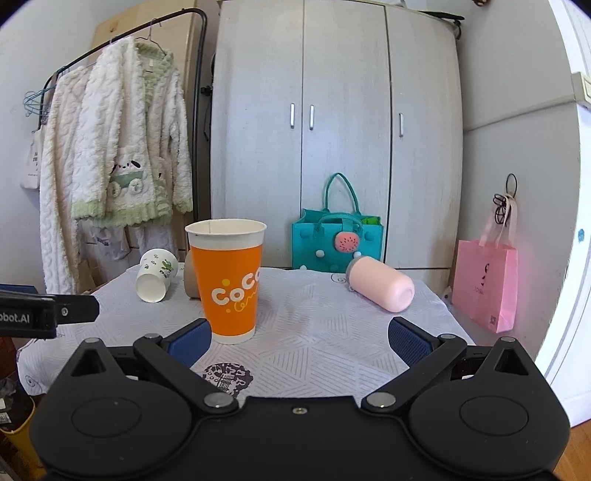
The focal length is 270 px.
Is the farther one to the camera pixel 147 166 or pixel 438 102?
pixel 438 102

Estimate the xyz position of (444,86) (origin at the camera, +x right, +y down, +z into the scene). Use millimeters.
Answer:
(631, -735, 889)

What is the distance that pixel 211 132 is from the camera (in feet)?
3.12

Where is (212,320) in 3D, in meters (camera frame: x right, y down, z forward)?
(-0.097, 0.071, 0.299)

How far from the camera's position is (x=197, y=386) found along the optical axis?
0.197 ft

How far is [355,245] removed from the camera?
85.2cm

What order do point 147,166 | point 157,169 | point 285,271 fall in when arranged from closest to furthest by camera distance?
point 285,271
point 147,166
point 157,169

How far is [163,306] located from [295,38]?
3.505 ft

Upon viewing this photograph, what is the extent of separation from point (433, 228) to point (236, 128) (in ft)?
2.94

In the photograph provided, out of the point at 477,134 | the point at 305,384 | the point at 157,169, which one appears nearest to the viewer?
the point at 305,384

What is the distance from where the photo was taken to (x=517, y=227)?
0.67 metres

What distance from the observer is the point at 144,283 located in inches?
14.72

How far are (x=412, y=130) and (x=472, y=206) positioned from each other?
0.40 meters

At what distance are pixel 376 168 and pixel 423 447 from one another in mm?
1069

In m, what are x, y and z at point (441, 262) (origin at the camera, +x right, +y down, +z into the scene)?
(0.643, 0.022, 1.117)

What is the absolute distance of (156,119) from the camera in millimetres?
764

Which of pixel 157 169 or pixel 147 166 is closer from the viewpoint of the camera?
pixel 147 166

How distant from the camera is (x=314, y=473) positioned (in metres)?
0.04

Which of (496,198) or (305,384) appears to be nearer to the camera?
(305,384)

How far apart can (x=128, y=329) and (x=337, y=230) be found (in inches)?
26.49

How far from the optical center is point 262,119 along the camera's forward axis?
3.092 ft

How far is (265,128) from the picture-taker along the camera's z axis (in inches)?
37.47

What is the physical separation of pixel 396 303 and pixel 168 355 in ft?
1.17
